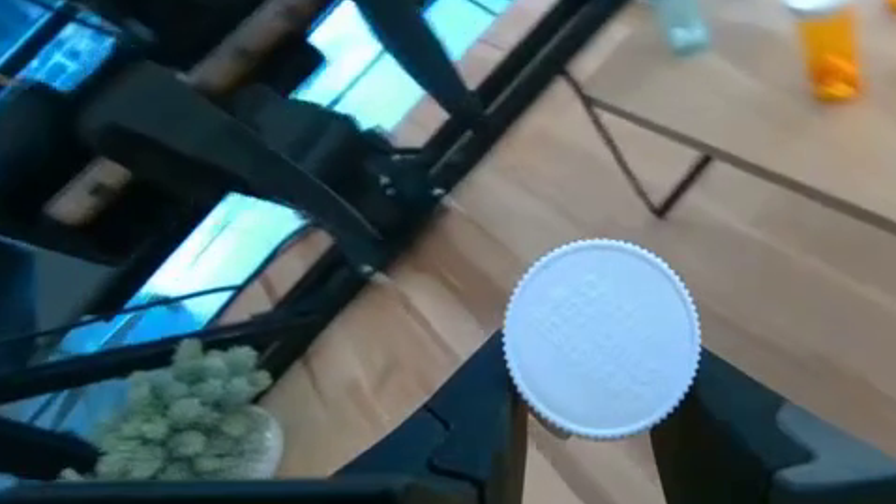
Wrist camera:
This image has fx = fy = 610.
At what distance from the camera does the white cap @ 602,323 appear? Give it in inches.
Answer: 3.1 inches
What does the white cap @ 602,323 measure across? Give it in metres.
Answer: 0.025 metres
